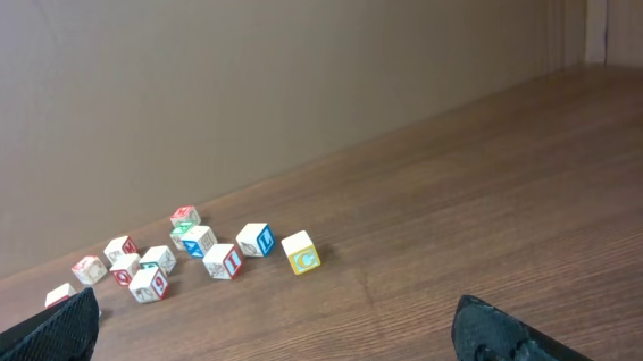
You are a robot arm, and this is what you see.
### Let me know the depth of the yellow-lettered cube seen at (300, 251). Answer in a sentence.
The distance between the camera and the yellow-lettered cube seen at (300, 251) comes out to 382 mm.

### Is the gap between the fingertips and the red-lettered cube seen at (124, 269) smaller than 260 mm?
No

### How big is the sideways gap from the hand to the yellow-lettered cube seen at (300, 251), and which way? Answer in a sentence.
Lining my fingers up with the yellow-lettered cube seen at (300, 251) takes a sideways move of 24 mm right.

